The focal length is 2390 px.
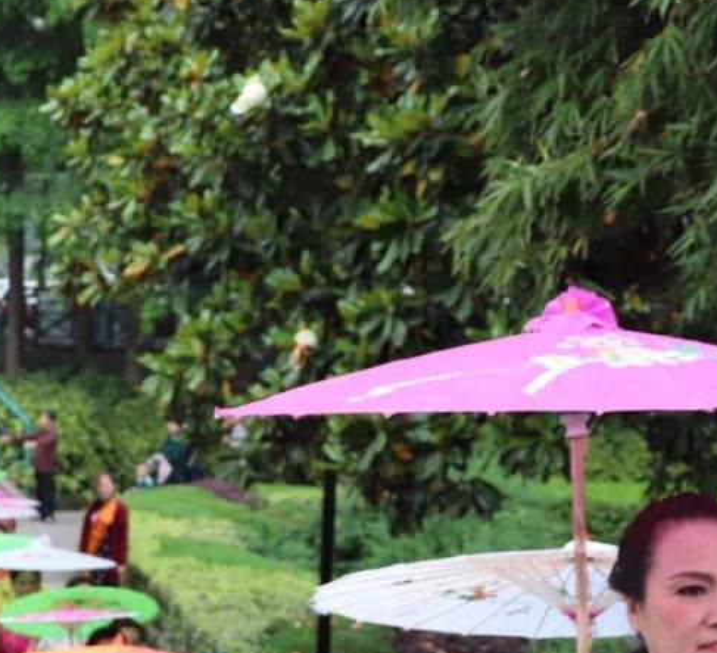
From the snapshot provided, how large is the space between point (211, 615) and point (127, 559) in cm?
234

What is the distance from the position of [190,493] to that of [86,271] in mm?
12359

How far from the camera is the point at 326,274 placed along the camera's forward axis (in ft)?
48.6

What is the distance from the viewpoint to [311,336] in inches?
551

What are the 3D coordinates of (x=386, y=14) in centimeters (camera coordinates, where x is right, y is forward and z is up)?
(14, 1251, 163)

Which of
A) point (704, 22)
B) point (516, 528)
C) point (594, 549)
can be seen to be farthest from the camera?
point (516, 528)

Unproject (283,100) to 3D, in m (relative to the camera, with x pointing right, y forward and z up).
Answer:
(-0.46, 14.71, 1.38)

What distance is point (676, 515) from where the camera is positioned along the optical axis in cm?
450

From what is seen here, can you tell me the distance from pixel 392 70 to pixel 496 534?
8.40m

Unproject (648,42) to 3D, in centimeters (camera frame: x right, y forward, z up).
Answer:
(117, 975, 115)

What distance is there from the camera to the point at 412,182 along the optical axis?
46.0 feet

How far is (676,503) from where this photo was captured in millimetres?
4527

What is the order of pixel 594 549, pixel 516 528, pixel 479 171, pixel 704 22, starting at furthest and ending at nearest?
pixel 516 528
pixel 479 171
pixel 704 22
pixel 594 549

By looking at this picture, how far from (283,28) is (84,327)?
30.8m

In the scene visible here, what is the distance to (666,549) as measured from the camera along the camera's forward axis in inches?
176

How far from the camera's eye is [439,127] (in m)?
13.5

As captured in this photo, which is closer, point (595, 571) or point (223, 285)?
point (595, 571)

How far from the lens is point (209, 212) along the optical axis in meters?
15.0

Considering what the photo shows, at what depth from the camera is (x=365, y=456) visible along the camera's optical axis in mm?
13823

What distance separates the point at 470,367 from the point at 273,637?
13.4 m

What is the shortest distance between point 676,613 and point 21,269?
38297 mm

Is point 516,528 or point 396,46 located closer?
point 396,46
